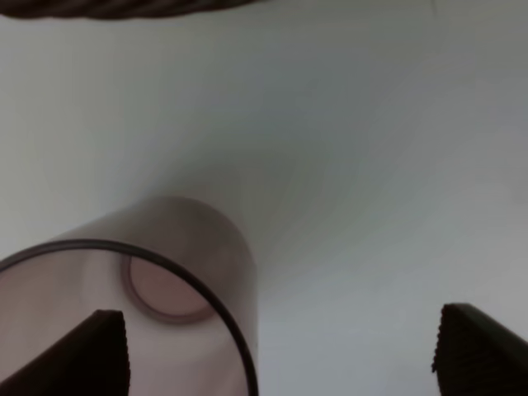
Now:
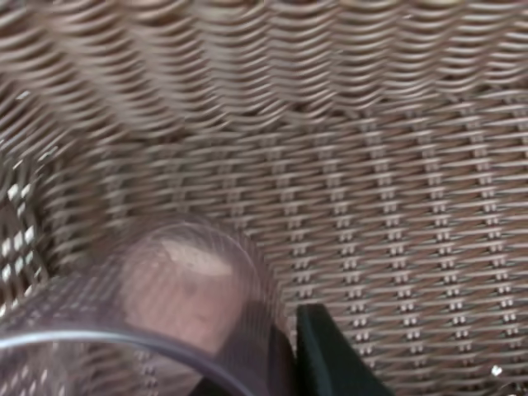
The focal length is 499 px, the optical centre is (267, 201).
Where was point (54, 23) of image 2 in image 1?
out of view
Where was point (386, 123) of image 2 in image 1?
out of view
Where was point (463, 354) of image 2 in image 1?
out of view
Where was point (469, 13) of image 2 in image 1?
out of view
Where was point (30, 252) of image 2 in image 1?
out of view
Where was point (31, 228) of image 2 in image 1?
out of view
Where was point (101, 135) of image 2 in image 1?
out of view
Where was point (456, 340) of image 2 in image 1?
out of view
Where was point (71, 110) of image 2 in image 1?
out of view
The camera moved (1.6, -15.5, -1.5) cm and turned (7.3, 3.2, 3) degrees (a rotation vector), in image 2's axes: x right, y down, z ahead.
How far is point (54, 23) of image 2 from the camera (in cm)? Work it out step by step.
In image 1: out of view, so can't triangulate
Estimated depth ≈ 13.6 cm
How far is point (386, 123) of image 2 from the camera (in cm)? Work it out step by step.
In image 1: out of view, so can't triangulate
Estimated depth ≈ 20.7 cm
